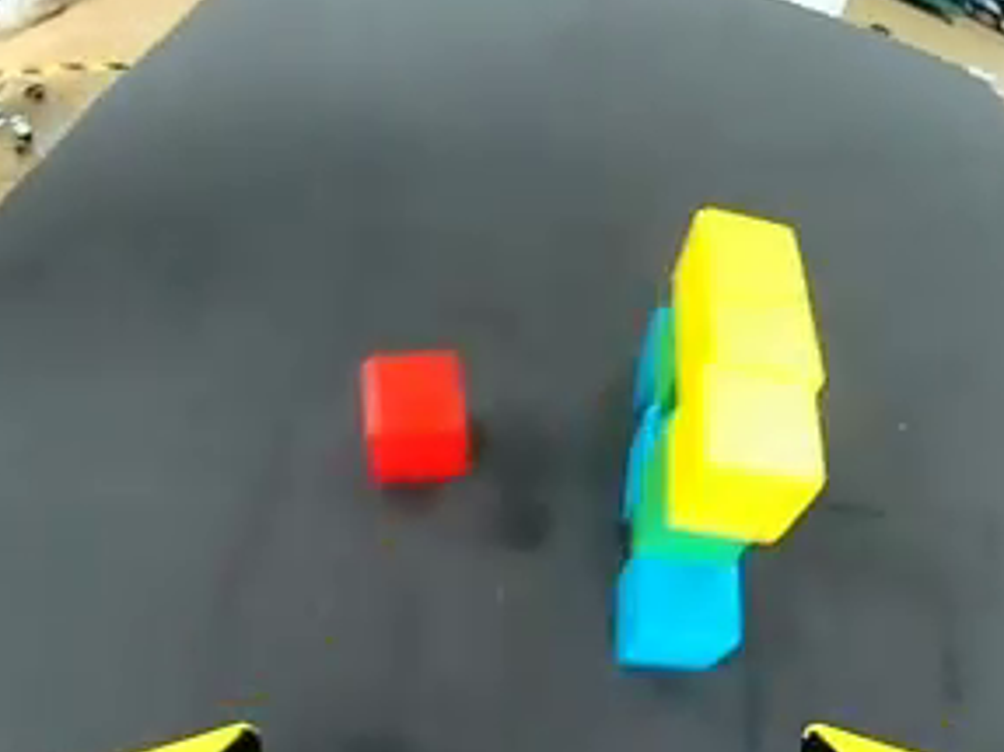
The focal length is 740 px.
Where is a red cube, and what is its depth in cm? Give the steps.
Pixel: (414, 389)
Edges: (411, 356), (421, 481)
Size in pixels = √((421 - 411)² + (481 - 356)²) = 125 px
Physical size ≈ 4.1 cm
Distance = focal length · physical size / size in pixels = 740 · 4.1 / 125 = 24.3 cm
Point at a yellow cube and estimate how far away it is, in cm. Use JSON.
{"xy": [750, 431], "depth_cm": 16.6}
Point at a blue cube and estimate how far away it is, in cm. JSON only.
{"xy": [680, 610], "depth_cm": 20.6}
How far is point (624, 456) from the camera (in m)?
0.266
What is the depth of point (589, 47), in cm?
42.6
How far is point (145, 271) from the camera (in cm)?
27.8
